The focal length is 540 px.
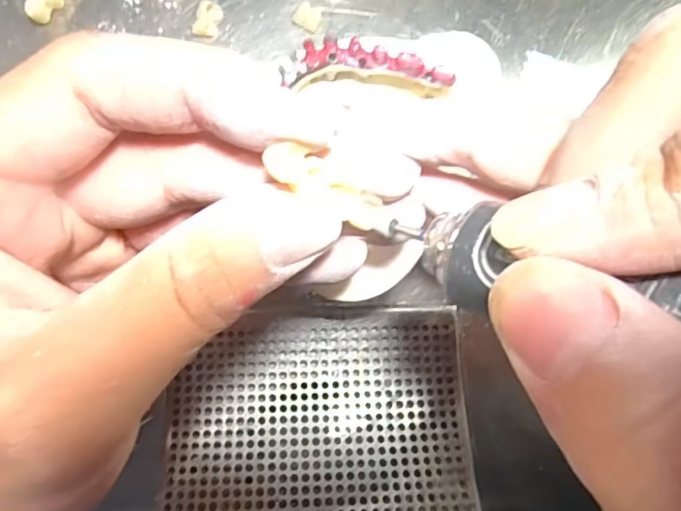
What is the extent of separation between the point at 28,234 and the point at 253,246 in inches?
1.75

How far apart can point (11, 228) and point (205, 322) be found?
4.1 centimetres

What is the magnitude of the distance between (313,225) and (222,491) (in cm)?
10.7

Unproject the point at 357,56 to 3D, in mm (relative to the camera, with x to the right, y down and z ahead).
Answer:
(5, -55, 147)

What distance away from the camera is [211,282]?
10.1 cm

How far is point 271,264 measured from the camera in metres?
0.108

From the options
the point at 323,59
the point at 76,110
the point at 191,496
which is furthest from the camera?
the point at 191,496

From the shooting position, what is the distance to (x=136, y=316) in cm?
9.8

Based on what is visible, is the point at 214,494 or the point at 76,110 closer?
the point at 76,110

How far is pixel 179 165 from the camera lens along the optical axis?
11.1 centimetres

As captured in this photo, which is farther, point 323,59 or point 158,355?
point 323,59

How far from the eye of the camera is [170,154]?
11.1 centimetres

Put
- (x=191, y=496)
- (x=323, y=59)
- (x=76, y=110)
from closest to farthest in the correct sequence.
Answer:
1. (x=76, y=110)
2. (x=323, y=59)
3. (x=191, y=496)

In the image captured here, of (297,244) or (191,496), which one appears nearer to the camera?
(297,244)

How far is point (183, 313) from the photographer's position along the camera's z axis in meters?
0.100

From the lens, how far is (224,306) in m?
0.104

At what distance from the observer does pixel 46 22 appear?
192 millimetres

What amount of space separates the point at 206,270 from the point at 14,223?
3.7 centimetres

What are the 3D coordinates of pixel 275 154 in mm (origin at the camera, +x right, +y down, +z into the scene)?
(-12, -19, 99)

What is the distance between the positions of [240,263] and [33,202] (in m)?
0.042

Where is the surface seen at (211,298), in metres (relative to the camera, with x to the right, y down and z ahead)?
(-0.024, 0.008, 0.102)

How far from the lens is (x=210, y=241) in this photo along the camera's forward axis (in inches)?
4.00
